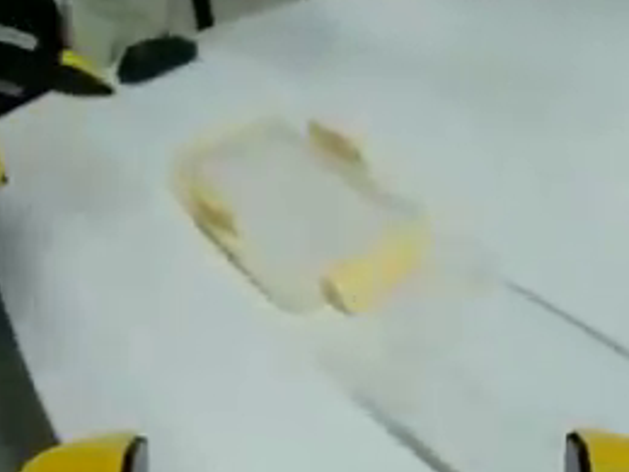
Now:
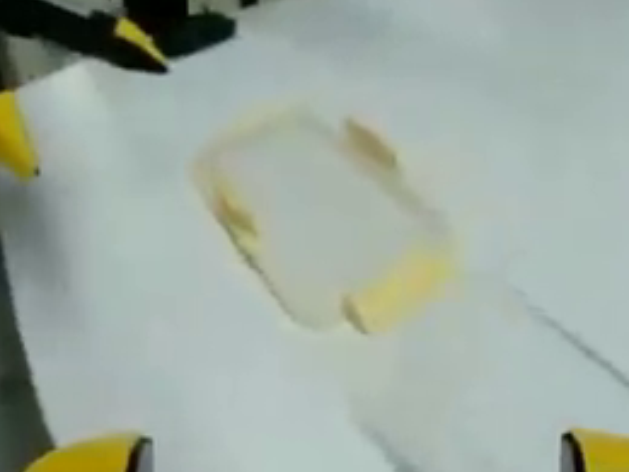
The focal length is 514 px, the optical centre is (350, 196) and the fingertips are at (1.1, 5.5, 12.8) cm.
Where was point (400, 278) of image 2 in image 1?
[378, 264]
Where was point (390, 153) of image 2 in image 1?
[354, 149]
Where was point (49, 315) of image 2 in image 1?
[42, 324]
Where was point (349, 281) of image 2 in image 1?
[329, 270]
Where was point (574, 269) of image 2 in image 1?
[543, 244]
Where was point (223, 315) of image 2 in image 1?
[211, 309]
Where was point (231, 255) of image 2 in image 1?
[212, 253]
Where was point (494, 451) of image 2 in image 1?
[485, 411]
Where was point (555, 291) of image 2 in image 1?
[526, 264]
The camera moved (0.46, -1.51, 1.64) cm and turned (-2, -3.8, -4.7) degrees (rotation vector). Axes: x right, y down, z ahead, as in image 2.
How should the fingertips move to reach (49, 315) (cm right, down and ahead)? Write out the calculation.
Same point in image 1: (42, 324)
Lens distortion: large, but it has little effect on this depth
Corrected for the turn = (42, 324) rotated by (2, 3.8, 4.7) degrees = (80, 278)
Disparity in y = 278 - 315 = -37 px
Pixels from centre = 278 - 196 = 82 px
Depth = (focal length * move down - pixels from centre * move ahead) / disparity = (514 * (-1.51) - 82 * 1.64) / (-37) = (-776.14 - 134.48) / (-37) = -910.62 / (-37) = 24.6 cm
Right of the camera: about -16.8 cm
Down from the camera: about 6.7 cm
Offset = (right, down, depth) - fingertips = (-16.8, 6.7, 24.6) - (1.1, 5.5, 12.8) = (-17.9, 1.2, 11.8) cm
If I closed now, would that point be between the fingertips? no
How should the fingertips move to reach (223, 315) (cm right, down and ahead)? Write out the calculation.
Same point in image 1: (211, 309)
Lens distortion: small
Corrected for the turn = (211, 309) rotated by (2, 3.8, 4.7) degrees = (240, 279)
Disparity in y = 279 - 315 = -36 px
Pixels from centre = 279 - 196 = 83 px
Depth = (focal length * move down - pixels from centre * move ahead) / disparity = (514 * (-1.51) - 83 * 1.64) / (-36) = (-776.14 - 136.12) / (-36) = -912.26 / (-36) = 25.3 cm
Right of the camera: about -6.5 cm
Down from the camera: about 6.1 cm
Offset = (right, down, depth) - fingertips = (-6.5, 6.1, 25.3) - (1.1, 5.5, 12.8) = (-7.6, 0.6, 12.5) cm
If I closed now, would that point be between the fingertips? no
